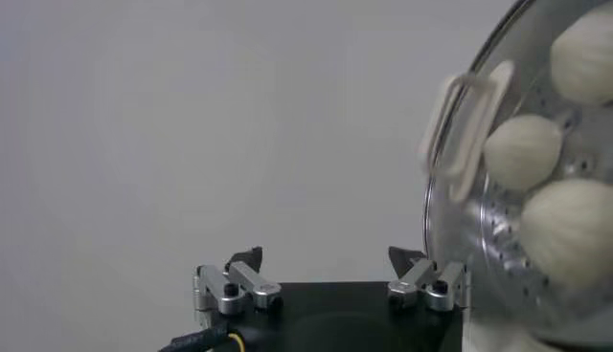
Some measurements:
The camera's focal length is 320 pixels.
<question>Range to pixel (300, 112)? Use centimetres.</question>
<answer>About 57.5cm.</answer>
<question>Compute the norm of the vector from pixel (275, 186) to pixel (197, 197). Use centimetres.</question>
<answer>About 15.2cm.</answer>
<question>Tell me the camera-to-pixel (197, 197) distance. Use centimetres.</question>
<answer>About 60.2cm.</answer>
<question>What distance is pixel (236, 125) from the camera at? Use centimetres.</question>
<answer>About 58.8cm.</answer>
